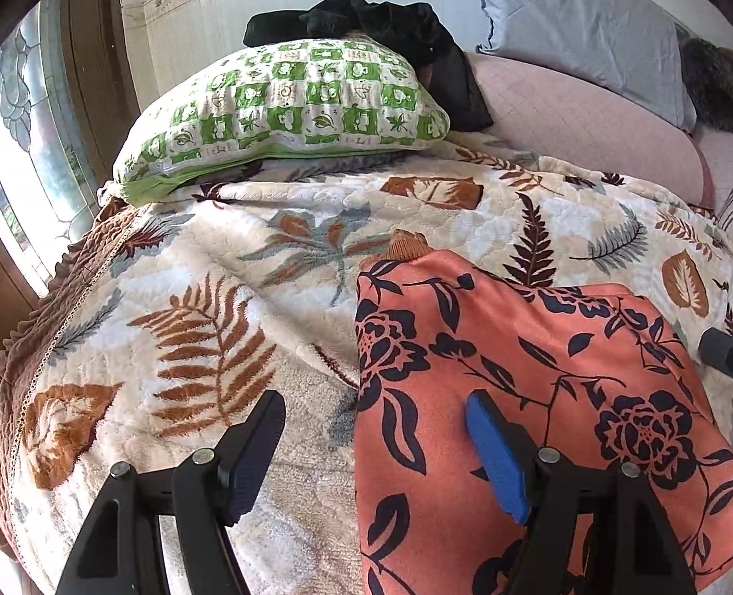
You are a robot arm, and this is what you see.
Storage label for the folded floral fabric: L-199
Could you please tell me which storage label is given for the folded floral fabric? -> The storage label given for the folded floral fabric is L-199.
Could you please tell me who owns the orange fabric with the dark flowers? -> I'm sorry, but I can't tell who owns it from the photo.
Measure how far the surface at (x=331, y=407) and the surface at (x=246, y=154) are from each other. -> ~35.0 cm
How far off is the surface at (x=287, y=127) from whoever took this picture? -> ~34.2 cm
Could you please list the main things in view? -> Pillows, a patterned blanket, folded floral fabric, dark cloth and gripper fingers.
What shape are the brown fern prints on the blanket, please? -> They are feather-like, with narrow leaflets branching from a central stem.
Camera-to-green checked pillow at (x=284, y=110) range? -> ~32.4 cm
